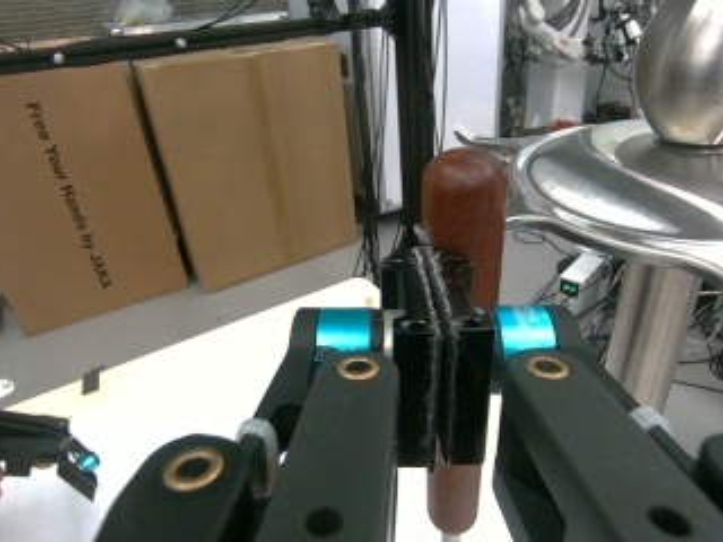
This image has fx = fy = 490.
Query: Range to the surface at (493, 82)? No need to be exact. Write numbers in words.
Result: two hundred forty-five centimetres
Query: I'd like the distance from the camera to the surface at (96, 398). No need to be exact. Write numbers in words.
Result: sixty-five centimetres
Query: hey which is further back, the surface at (466, 89) or the surface at (28, 202)
Result: the surface at (466, 89)
Query: How far away from the viewer does the surface at (147, 303) sit? No need to be exact. Write numbers in words.
Result: two hundred five centimetres
Query: Next: the surface at (692, 301) or the surface at (297, 274), which is closer to the camera?
Result: the surface at (692, 301)
Query: How far is the surface at (297, 274) to the surface at (466, 89)? No need to be exact. Write numbers in words.
Result: one hundred twenty-two centimetres
